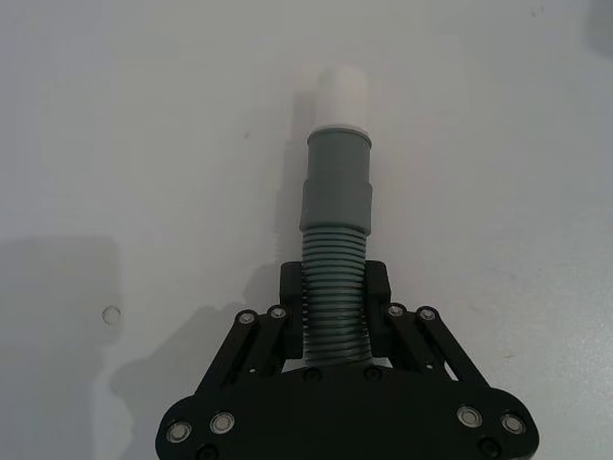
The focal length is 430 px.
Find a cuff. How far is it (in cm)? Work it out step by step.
Pixel: (337, 188)
Endpoints: (335, 223), (340, 126)
Span in the image = sqrt((340 - 335)^2 + (223 - 126)^2) = 97 px
True span: about 3.4 cm
Depth = focal length * true span / span in the image = 430 * 3.4 / 97 = 15.1 cm
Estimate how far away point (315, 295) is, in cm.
14.8
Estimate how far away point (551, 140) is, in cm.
17.9
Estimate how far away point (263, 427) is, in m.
0.09
